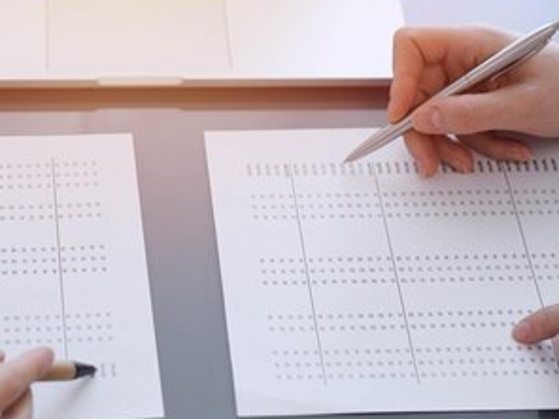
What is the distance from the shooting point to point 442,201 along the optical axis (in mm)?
955

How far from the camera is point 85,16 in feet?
3.35

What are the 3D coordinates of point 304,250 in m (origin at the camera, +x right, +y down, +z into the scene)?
(0.02, 0.03, 0.90)

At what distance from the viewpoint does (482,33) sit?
0.99 meters

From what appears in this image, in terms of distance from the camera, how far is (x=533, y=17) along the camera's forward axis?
110 centimetres

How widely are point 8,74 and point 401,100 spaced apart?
1.00 ft

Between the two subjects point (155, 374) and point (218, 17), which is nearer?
point (155, 374)

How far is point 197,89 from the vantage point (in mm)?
996

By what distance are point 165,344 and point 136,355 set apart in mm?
23

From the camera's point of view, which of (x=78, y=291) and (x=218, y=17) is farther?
(x=218, y=17)

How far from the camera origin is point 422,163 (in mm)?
967

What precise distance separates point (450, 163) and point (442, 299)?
134 mm

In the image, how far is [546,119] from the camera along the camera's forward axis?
976 mm

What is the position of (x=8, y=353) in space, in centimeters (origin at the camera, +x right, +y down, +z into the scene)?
(-18, 10, 81)

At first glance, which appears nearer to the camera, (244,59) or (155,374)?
(155,374)

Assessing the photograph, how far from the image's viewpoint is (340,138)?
0.98m

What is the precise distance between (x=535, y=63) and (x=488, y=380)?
0.89ft

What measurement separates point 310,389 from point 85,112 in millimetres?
298

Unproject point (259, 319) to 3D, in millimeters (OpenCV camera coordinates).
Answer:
(-14, 76, 856)

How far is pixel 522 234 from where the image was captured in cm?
94

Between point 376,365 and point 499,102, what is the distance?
0.78 ft
